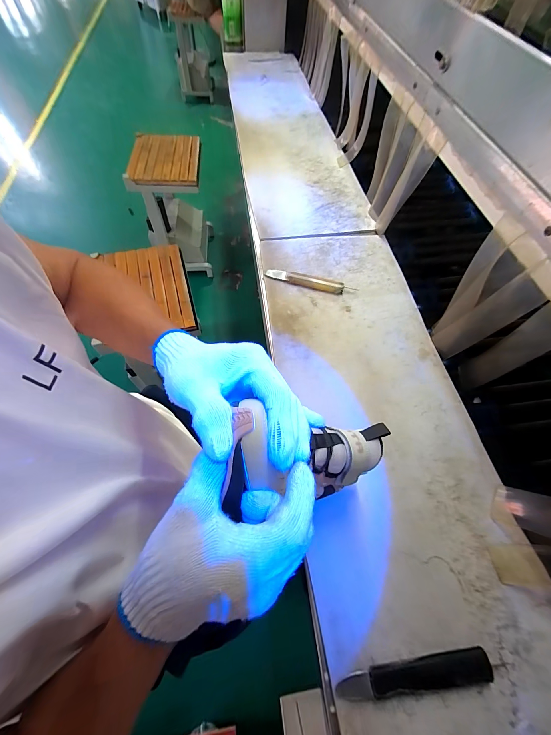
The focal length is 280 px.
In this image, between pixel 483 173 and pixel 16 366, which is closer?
pixel 16 366

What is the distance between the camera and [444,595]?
1.129ft

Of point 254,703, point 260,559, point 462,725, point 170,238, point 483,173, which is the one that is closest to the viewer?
point 260,559

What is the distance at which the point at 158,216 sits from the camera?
1294 mm

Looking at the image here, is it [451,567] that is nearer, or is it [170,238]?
[451,567]

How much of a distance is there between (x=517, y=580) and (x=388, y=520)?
0.16 m

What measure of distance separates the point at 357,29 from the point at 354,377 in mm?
887

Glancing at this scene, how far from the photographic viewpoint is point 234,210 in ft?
6.16

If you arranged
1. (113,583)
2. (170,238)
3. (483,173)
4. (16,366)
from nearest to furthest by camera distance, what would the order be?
(16,366) → (113,583) → (483,173) → (170,238)

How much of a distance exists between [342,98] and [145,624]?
1.23 metres

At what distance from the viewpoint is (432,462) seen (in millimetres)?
415

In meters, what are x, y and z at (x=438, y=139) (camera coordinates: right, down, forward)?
(0.277, -0.387, 0.473)

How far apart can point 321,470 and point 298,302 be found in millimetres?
355

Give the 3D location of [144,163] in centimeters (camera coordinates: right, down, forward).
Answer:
(-56.4, -88.0, 120.1)

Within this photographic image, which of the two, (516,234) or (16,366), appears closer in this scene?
(16,366)

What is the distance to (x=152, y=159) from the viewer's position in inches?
48.24

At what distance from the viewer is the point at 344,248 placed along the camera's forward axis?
0.63 metres

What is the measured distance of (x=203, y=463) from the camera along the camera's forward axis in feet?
0.71

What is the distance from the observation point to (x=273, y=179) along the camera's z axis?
758 mm

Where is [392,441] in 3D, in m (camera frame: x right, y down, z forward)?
(0.179, 0.113, 0.426)

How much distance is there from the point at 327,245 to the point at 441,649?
2.245ft

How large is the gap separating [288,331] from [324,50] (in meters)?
1.14

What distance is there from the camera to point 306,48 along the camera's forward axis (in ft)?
3.86
